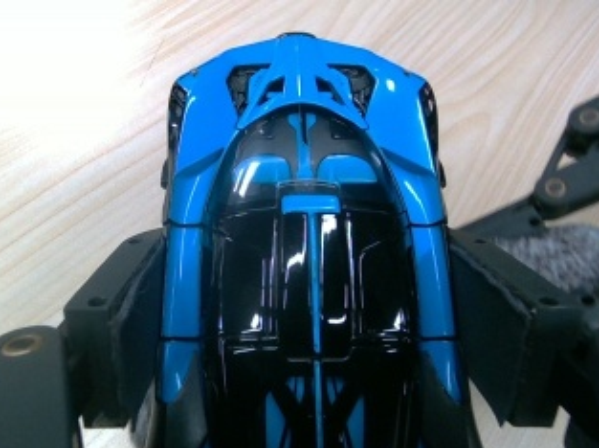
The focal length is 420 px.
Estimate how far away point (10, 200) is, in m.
0.195
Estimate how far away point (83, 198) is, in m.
0.199
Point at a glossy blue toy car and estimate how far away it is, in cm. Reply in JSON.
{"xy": [309, 357], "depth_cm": 7.6}
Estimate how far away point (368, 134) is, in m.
0.088
